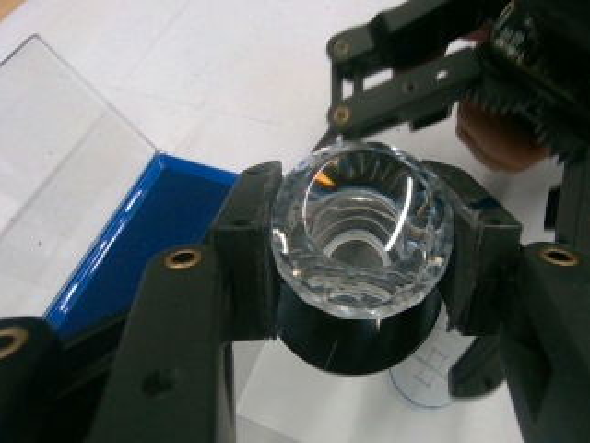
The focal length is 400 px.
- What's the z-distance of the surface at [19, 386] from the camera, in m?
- approx. 0.055 meters
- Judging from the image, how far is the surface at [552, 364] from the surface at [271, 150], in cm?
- approx. 22.8 centimeters
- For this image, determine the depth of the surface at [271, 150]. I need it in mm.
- approx. 270 millimeters
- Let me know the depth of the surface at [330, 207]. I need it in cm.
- approx. 9.8 centimeters
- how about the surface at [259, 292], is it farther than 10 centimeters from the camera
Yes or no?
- no
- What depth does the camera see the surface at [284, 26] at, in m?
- approx. 0.333 meters
